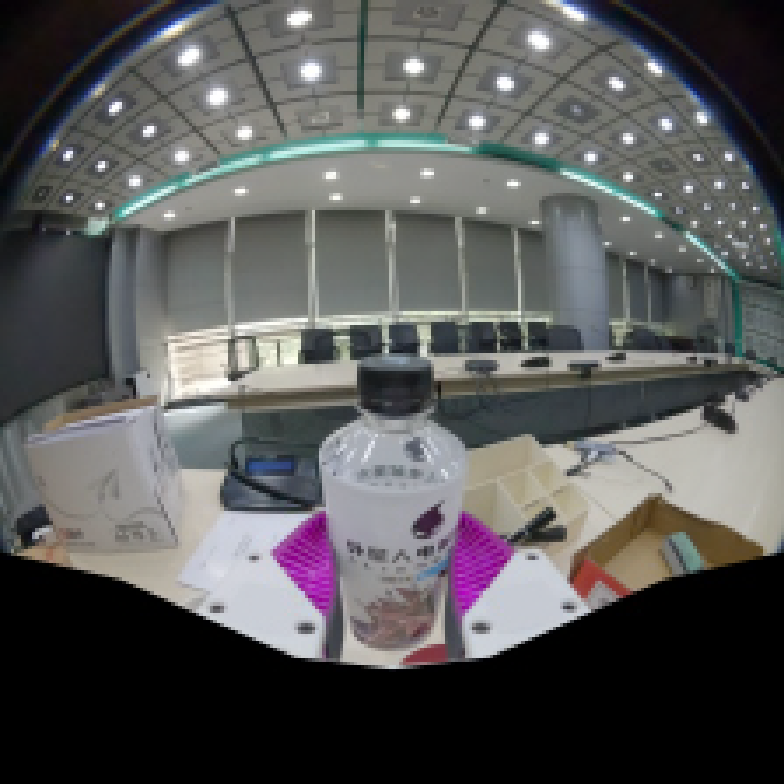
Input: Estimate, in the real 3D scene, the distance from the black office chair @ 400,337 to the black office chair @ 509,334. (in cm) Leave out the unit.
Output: 224.0
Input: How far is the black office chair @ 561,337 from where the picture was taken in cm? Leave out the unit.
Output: 308.3
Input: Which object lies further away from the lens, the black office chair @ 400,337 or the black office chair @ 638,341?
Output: black office chair @ 400,337
